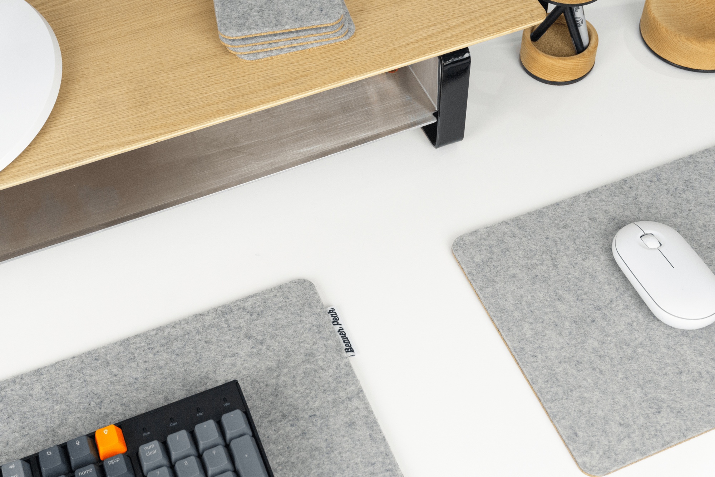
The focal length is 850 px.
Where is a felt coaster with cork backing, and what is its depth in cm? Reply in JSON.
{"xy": [283, 35], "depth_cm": 66.8}
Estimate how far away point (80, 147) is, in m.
0.64
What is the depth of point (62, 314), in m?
0.74
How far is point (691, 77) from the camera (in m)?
0.85
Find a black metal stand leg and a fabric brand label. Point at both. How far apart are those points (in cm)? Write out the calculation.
Black metal stand leg: at (450, 99), depth ≈ 77.2 cm
Fabric brand label: at (341, 331), depth ≈ 72.0 cm
Offset in the image plane ≈ 22.7 cm
Depth offset = 77.2 − 72.0 = 5.2 cm
Total distance = √(offset in the image plane² + depth offset²) = √(22.7² + 5.2²) = 23.3 cm
